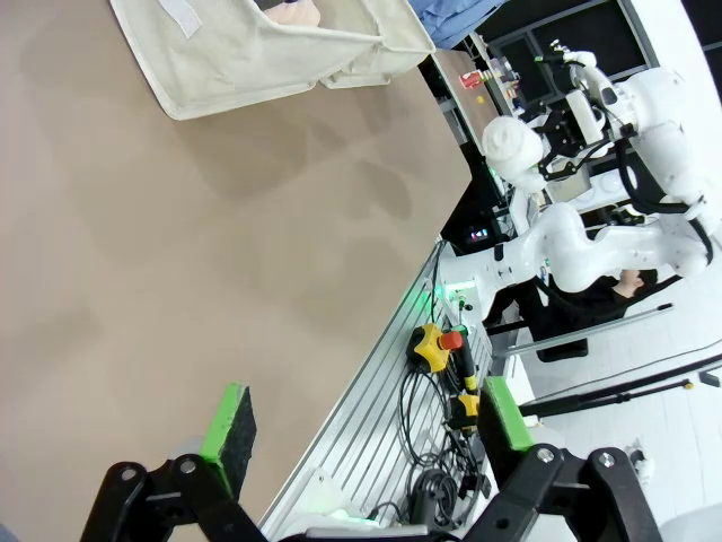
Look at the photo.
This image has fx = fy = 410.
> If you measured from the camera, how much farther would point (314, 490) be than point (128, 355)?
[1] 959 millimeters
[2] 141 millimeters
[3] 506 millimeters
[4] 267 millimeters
[4]
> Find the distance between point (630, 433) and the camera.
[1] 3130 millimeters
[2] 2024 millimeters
[2]
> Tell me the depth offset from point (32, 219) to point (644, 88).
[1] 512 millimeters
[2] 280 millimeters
[2]
